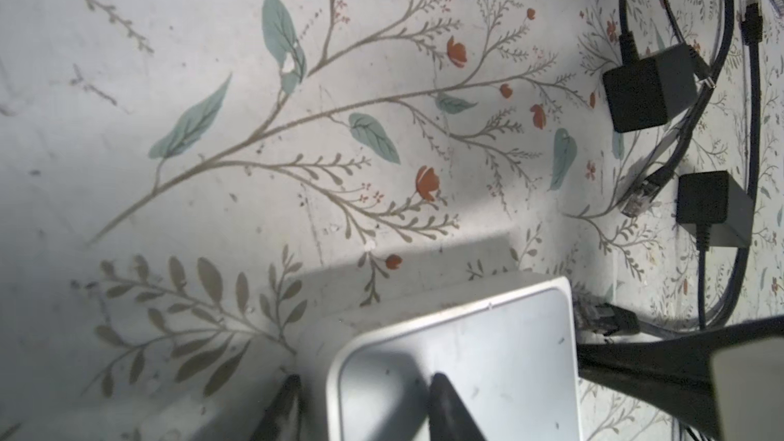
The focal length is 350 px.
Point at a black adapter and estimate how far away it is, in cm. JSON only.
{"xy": [712, 201], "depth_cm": 23.0}
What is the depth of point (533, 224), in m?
0.161
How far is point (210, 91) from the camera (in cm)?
9.4
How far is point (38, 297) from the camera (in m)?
0.074
